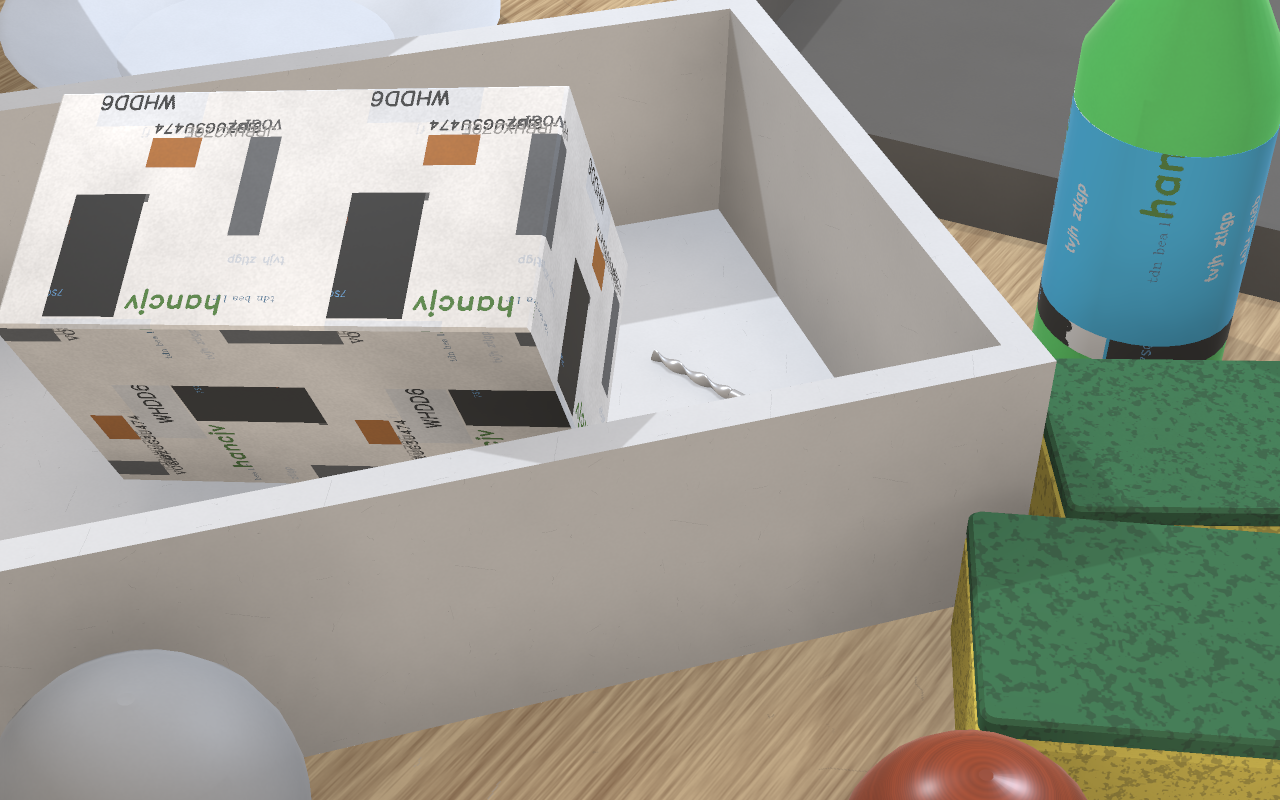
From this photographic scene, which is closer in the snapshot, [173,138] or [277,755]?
[277,755]

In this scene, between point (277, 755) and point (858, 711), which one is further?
point (858, 711)

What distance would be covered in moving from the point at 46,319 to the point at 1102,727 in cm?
25.5

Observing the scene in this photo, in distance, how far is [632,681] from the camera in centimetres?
51.0

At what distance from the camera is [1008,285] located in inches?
25.60

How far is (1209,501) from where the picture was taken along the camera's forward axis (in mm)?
516

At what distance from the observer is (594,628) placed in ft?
1.623

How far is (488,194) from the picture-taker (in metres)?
0.476

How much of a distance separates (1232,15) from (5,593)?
1.095 ft

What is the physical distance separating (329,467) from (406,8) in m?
0.290

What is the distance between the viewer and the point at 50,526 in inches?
21.47

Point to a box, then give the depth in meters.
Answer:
[317, 277], 0.472 meters

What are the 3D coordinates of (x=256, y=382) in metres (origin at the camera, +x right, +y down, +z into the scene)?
(-0.091, -0.004, 0.492)

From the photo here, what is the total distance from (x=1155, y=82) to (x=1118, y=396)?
0.083m

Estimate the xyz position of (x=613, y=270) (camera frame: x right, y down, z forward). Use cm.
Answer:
(-0.7, -3.4, 53.8)

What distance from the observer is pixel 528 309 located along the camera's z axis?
45.8cm

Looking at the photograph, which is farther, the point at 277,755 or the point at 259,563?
the point at 259,563

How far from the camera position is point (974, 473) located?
50.7 cm
